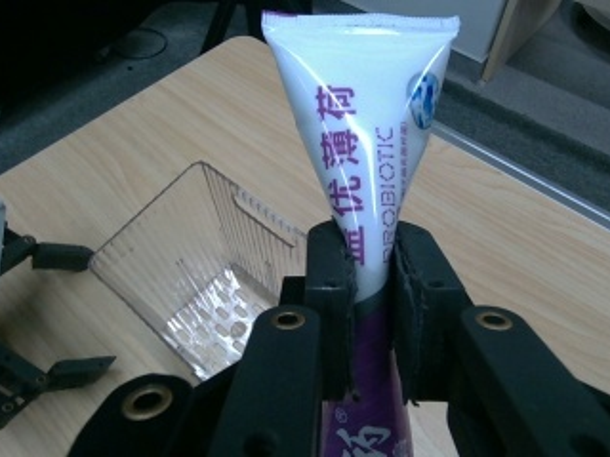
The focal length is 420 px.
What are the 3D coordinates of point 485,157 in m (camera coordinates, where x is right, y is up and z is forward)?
(0.528, 0.209, 1.182)

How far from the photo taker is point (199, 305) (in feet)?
1.06

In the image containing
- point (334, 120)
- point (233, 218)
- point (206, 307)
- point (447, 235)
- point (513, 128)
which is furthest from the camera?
point (513, 128)

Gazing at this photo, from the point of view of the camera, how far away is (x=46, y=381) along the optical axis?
0.878 ft

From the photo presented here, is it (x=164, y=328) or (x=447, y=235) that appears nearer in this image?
(x=164, y=328)

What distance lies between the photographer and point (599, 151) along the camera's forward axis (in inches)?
46.73

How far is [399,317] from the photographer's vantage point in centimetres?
8.8

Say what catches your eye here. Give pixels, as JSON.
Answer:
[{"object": "clear ribbed plastic box", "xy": [203, 277]}]

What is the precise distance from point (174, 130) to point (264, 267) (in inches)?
8.65

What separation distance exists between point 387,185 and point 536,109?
4.827 ft

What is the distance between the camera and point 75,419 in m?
0.30

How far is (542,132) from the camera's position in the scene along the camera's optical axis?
1242 millimetres

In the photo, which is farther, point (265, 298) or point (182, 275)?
point (265, 298)

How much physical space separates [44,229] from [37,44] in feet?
4.08

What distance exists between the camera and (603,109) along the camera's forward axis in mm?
1281

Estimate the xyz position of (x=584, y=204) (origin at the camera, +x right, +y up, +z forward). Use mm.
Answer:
(753, 64, 1068)

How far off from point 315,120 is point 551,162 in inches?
52.21

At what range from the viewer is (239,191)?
0.817 feet
